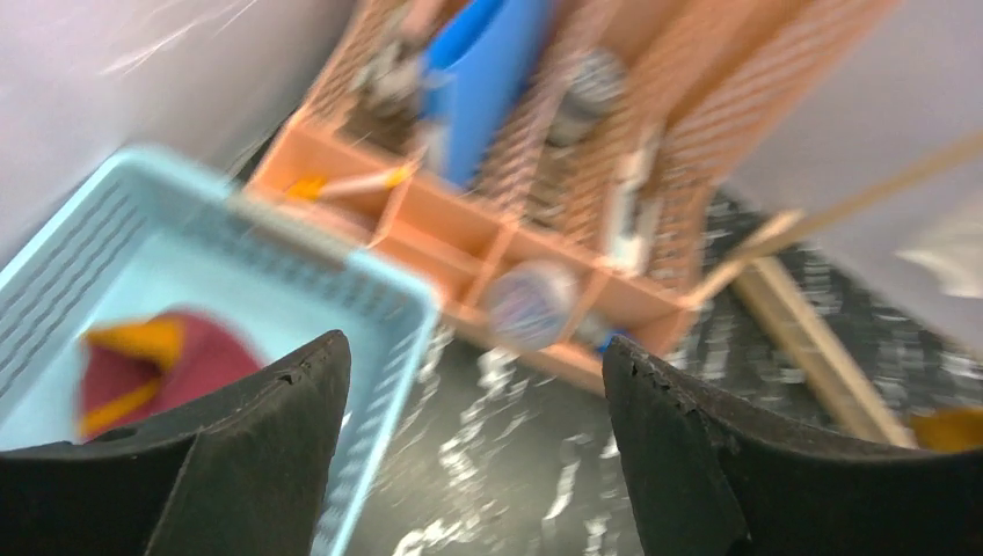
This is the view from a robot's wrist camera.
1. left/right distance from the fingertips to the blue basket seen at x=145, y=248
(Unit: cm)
23.2 centimeters to the left
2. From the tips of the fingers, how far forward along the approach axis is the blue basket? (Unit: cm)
~15.7 centimeters
